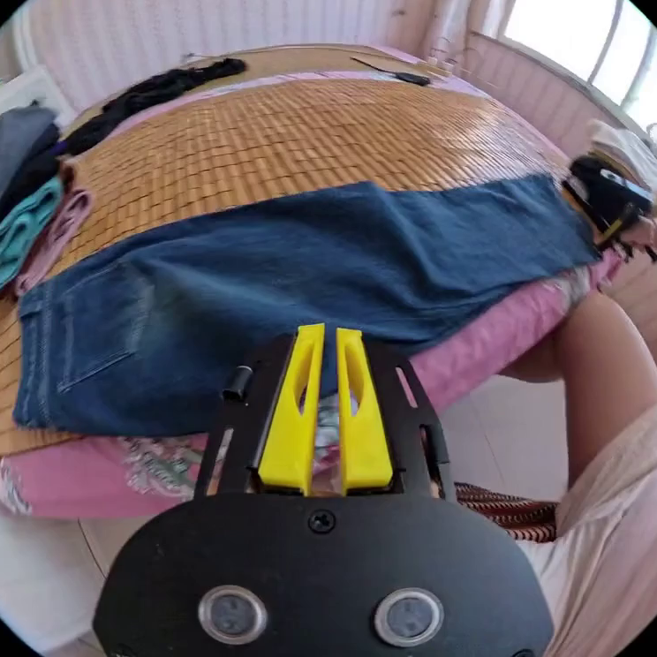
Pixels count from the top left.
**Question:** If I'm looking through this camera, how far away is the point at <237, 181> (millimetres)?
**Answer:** 393 millimetres

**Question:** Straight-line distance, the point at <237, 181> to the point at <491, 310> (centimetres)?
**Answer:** 48.0 centimetres

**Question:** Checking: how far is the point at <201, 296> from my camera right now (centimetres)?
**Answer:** 25.5 centimetres

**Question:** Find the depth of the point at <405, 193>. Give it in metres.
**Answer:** 0.390 metres

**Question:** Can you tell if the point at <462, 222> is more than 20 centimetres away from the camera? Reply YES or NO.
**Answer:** YES

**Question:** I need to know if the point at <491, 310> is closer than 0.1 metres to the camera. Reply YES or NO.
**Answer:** NO

